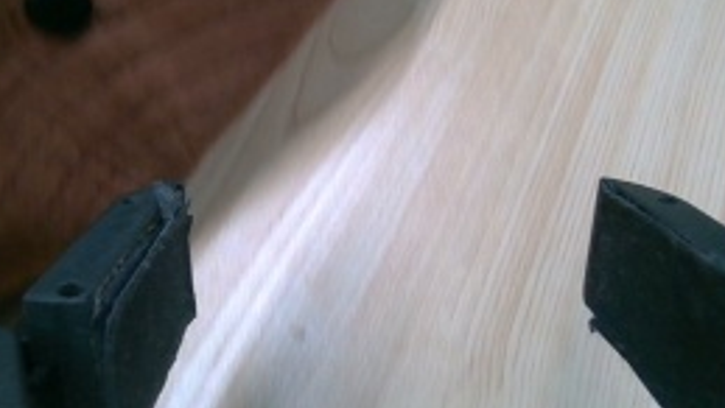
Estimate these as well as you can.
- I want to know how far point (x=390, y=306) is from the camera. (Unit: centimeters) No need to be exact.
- 15 cm
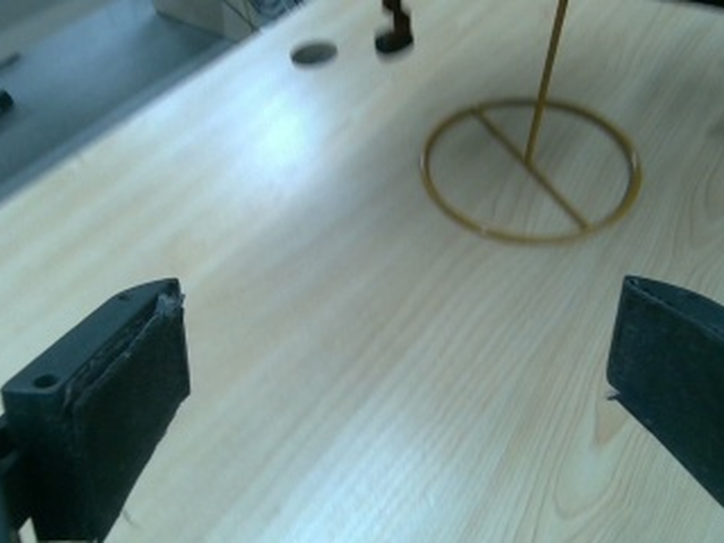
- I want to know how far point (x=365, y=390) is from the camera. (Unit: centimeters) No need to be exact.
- 30 cm
